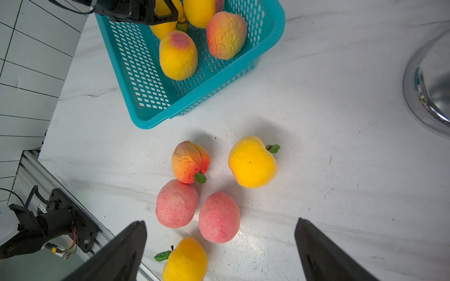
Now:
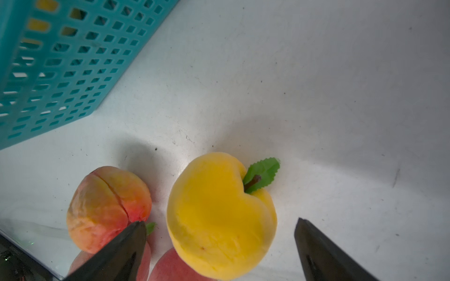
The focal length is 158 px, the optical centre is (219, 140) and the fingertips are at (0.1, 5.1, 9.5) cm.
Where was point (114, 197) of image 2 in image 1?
[198, 152]
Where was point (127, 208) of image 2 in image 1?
[203, 159]
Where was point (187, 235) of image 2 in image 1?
[243, 157]
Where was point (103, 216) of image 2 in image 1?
[195, 158]
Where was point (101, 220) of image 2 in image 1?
[194, 159]
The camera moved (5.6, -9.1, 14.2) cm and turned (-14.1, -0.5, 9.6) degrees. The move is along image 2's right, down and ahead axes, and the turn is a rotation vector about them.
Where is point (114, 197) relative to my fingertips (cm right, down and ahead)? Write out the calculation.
In image 1: (198, 152)
Lens distortion: small
With the camera's turn undone = (198, 152) rotated by (14.1, 0.5, -9.6) degrees = (198, 116)
Disparity in x = 198 - 114 = 84 px
Pixels from centre = 198 - 219 = -21 px
Depth = (focal length * move right - pixels from centre * move ahead) / disparity = (158 * 5.6 - (-21) * 14.2) / 84 = (884.8 - (-298.2)) / 84 = 1183 / 84 = 14.1 cm
Right of the camera: about -9.4 cm
Down from the camera: about 4.8 cm
From the fingertips = (right, down, depth) - fingertips = (-9.4, 4.8, 14.1) - (0.1, 5.1, 9.5) = (-9.5, -0.3, 4.6) cm
Between the fingers? no
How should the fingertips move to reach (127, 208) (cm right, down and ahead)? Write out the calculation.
In image 1: (203, 159)
Lens distortion: small
With the camera's turn undone = (203, 159) rotated by (14.1, 0.5, -9.6) degrees = (205, 122)
Disparity in y = 122 - 208 = -86 px
Pixels from centre = 122 - 140 = -18 px
Depth = (focal length * move down - pixels from centre * move ahead) / disparity = (158 * (-9.1) - (-18) * 14.2) / (-86) = (-1437.8 - (-255.6)) / (-86) = -1182.2 / (-86) = 13.7 cm
Right of the camera: about -7.9 cm
Down from the camera: about 5.5 cm
From the fingertips = (right, down, depth) - fingertips = (-7.9, 5.5, 13.7) - (0.1, 5.1, 9.5) = (-8.0, 0.4, 4.2) cm
Between the fingers? no
